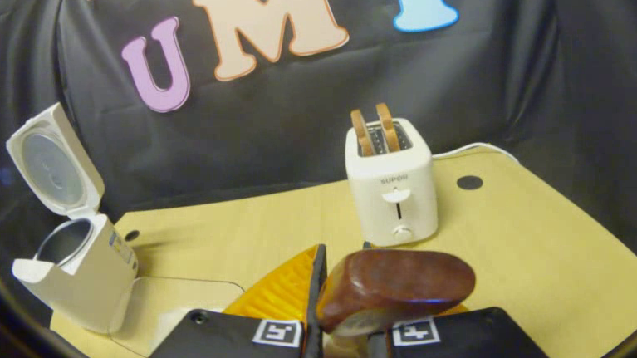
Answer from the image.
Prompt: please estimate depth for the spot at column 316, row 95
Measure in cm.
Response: 64.7 cm

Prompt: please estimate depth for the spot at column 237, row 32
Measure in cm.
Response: 56.6 cm

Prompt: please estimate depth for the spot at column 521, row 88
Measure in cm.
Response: 54.0 cm

